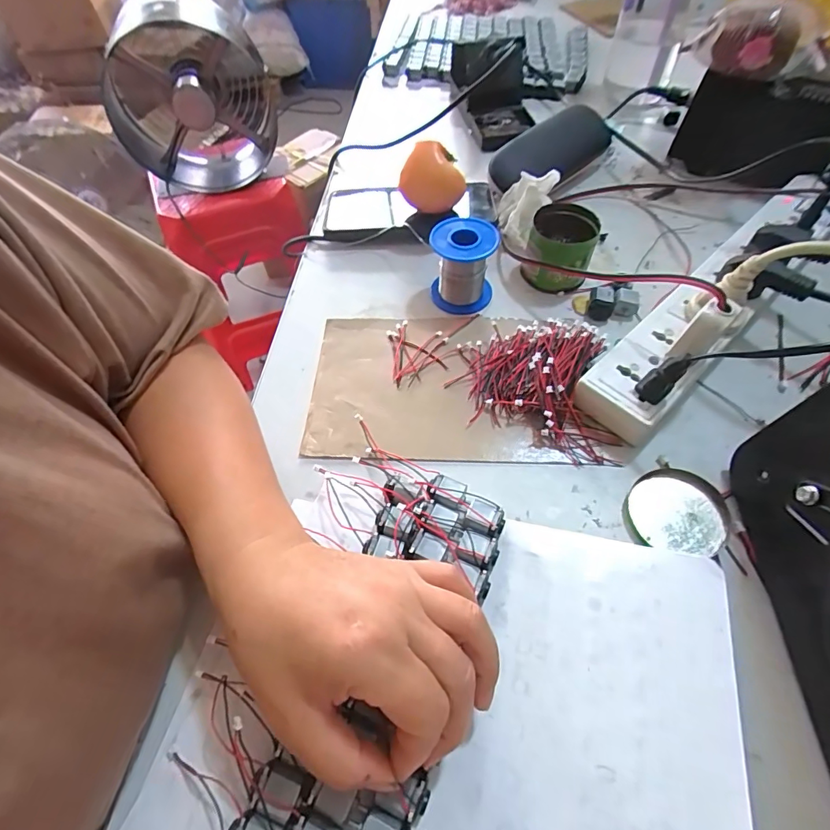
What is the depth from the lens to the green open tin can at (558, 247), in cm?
40.7
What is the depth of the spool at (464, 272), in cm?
39.0
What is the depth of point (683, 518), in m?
0.28
